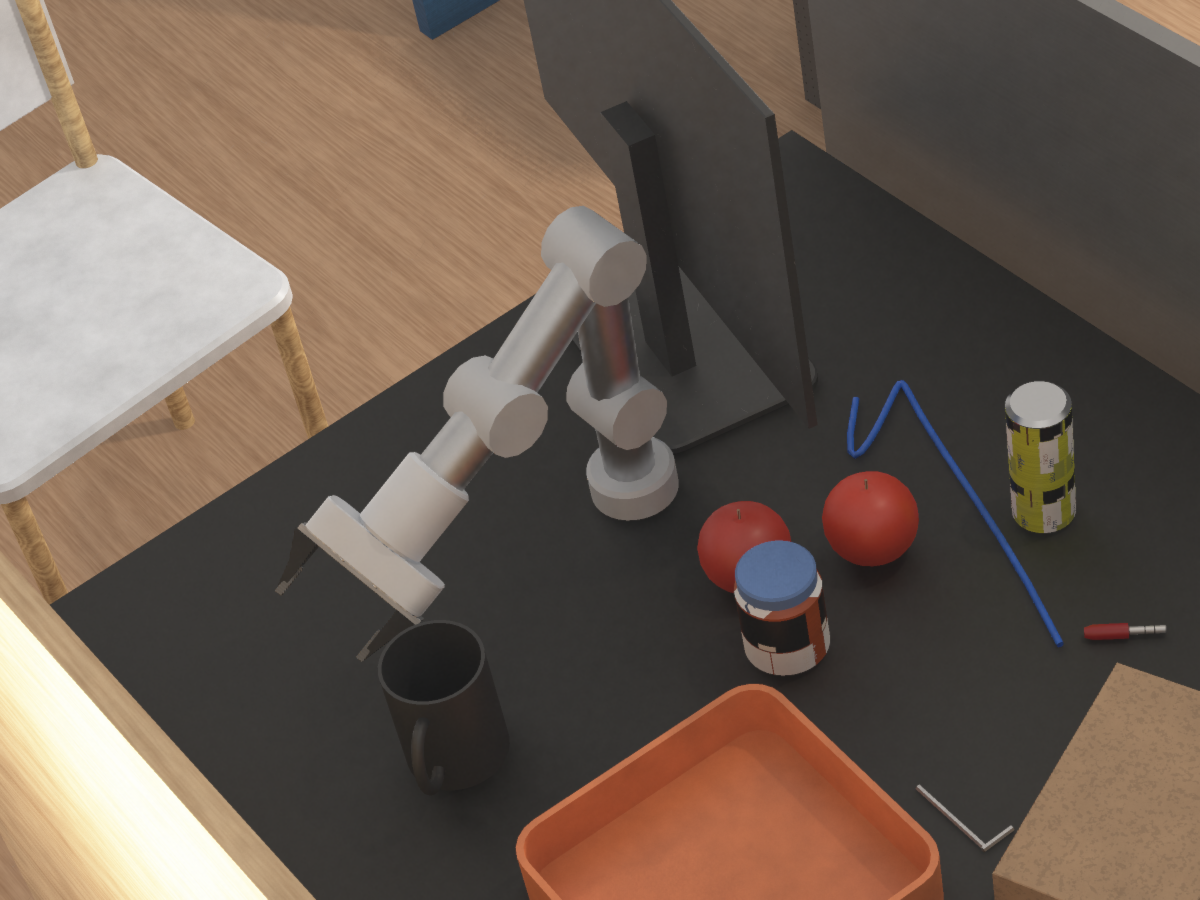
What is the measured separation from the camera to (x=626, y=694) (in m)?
2.195

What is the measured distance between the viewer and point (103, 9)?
171.47 inches

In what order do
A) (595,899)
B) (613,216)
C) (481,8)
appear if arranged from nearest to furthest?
(595,899), (613,216), (481,8)

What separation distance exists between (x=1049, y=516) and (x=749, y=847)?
39.2 centimetres

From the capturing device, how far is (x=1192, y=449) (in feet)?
7.502

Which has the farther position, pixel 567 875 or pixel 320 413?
pixel 320 413

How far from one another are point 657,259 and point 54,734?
2.456 feet

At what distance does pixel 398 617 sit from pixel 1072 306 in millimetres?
747

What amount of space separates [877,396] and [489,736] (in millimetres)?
502

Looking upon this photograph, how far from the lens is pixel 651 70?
218.3 centimetres

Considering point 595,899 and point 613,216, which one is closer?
point 595,899

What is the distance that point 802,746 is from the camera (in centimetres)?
210.6

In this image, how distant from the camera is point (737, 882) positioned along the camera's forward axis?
2.046 metres

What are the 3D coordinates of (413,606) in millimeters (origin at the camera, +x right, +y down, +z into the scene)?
(-149, 125, 2154)

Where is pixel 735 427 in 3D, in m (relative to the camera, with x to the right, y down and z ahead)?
(0.120, -0.020, 2.386)

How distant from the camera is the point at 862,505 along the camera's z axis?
2.203 meters

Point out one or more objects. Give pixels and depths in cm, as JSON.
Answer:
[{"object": "jar", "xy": [781, 608], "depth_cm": 212.1}, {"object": "plug", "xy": [1119, 631], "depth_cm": 214.8}]

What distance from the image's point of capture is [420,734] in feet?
6.814
